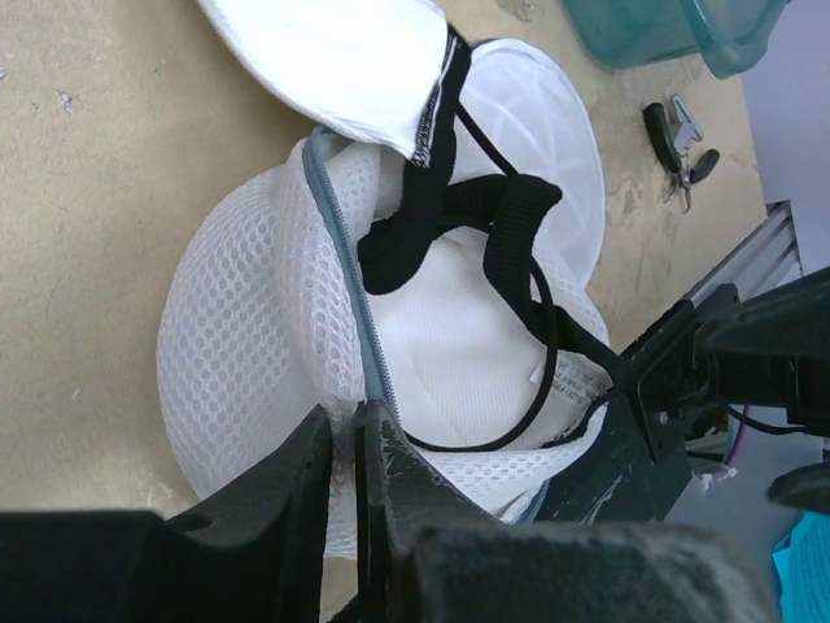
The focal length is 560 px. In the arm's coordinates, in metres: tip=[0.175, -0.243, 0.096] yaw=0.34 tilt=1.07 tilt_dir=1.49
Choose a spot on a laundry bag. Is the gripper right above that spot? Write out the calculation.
Laundry bag: pixel (344, 304)
Where the gripper would land: (224, 396)
Gap right in the image ≈ -0.004 m
Gap up in the image ≈ 0.029 m
Image right, in the arm's axes = (cos(yaw), sin(yaw)) = (cos(0.34), sin(0.34)) = (0.943, 0.333)
Image up, in the arm's axes = (-sin(yaw), cos(yaw)) = (-0.333, 0.943)
Move = gap right × image right + gap up × image up = -0.004 × (0.943, 0.333) + 0.029 × (-0.333, 0.943) = (-0.013, 0.026) m
New position = tip + move = (0.175, -0.243) + (-0.013, 0.026) = (0.162, -0.217) m
Distance to move = √((-0.013)² + 0.026²) = 0.029 m
Lined up (within 0.02 m)? 0.029 ≥ 0.02, so no
